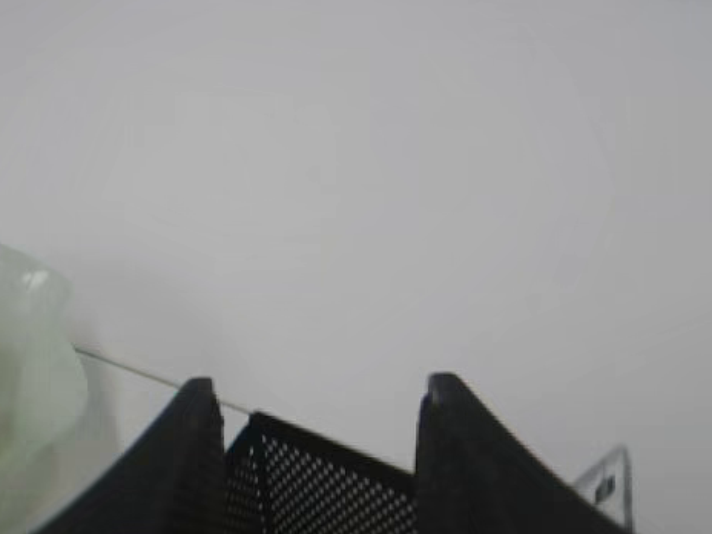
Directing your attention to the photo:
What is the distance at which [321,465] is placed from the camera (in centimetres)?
19.2

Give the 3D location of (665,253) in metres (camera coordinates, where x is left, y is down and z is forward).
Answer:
(-0.164, -0.007, 0.410)

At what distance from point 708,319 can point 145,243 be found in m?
0.300

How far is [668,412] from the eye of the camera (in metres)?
0.329

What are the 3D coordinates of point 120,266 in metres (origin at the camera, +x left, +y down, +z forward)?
(0.132, 0.000, 0.418)

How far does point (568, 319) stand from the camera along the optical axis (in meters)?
0.374

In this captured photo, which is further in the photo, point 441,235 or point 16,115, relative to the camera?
point 16,115

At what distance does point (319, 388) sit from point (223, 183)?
0.188 m

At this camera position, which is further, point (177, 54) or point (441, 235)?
point (177, 54)

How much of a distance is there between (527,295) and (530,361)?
4.6 centimetres

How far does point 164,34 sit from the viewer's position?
0.678m

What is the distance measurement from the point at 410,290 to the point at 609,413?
0.114m

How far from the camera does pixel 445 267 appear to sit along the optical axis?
407 millimetres

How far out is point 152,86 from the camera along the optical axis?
59.6cm

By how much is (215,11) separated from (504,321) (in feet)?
1.608

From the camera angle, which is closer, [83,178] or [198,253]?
[198,253]

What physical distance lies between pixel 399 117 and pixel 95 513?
483 mm

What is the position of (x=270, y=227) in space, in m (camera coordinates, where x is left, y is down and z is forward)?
(0.050, -0.023, 0.441)

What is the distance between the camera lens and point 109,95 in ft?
1.915

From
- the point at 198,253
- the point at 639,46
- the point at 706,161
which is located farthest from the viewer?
the point at 639,46

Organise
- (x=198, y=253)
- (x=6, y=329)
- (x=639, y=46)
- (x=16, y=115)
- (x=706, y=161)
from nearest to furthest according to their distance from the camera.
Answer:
(x=6, y=329) < (x=198, y=253) < (x=706, y=161) < (x=16, y=115) < (x=639, y=46)

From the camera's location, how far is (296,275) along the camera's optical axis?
40.7 centimetres

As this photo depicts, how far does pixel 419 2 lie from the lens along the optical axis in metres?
0.716
